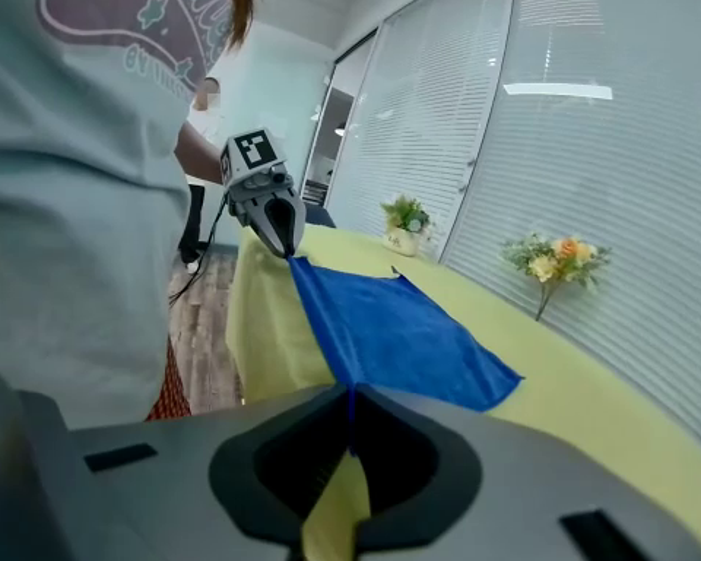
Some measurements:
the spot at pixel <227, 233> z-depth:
2.15m
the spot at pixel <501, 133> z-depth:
0.54m
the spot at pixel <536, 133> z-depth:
0.45m
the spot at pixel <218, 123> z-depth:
1.69m
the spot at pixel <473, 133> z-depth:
0.62m
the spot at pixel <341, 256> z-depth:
0.49m
